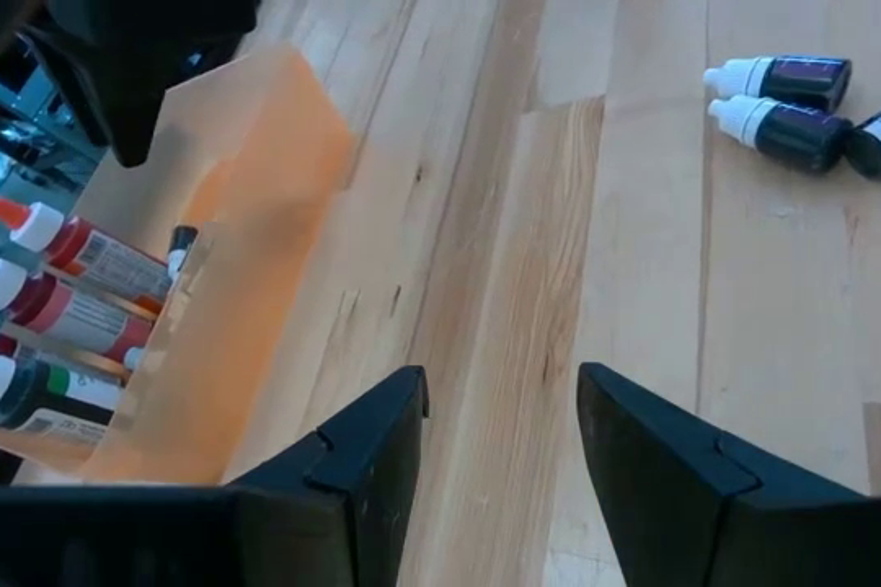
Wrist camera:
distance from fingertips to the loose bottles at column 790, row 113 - 5.9 in.
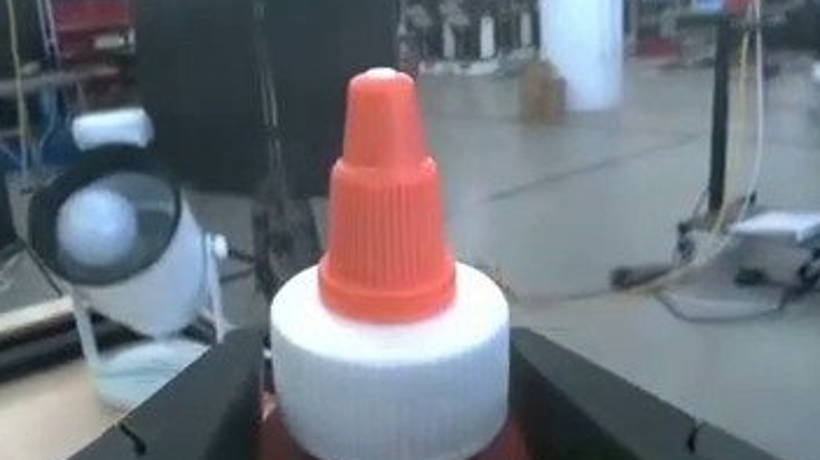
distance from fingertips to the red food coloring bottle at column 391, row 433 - 1.2 in.
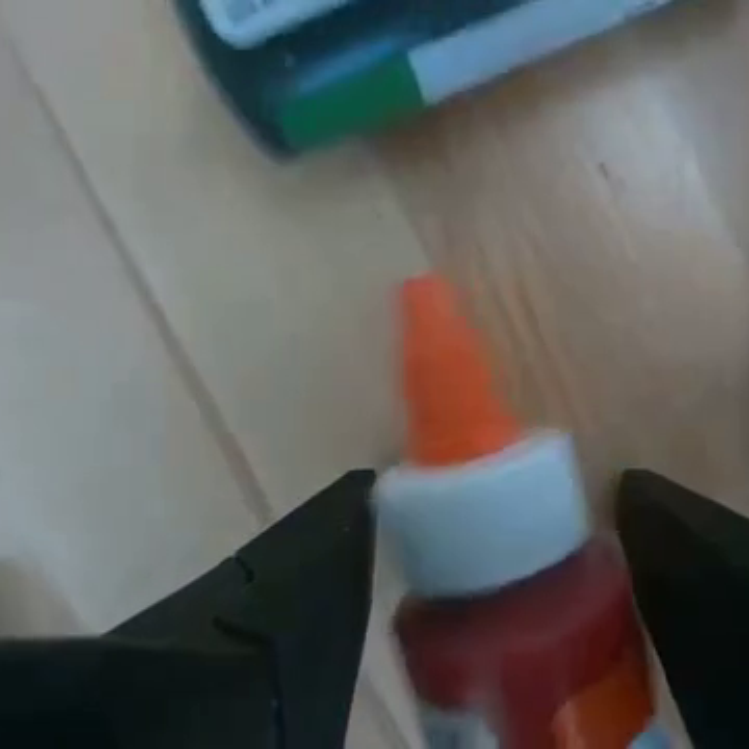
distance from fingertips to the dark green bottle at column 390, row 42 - 2.6 in.
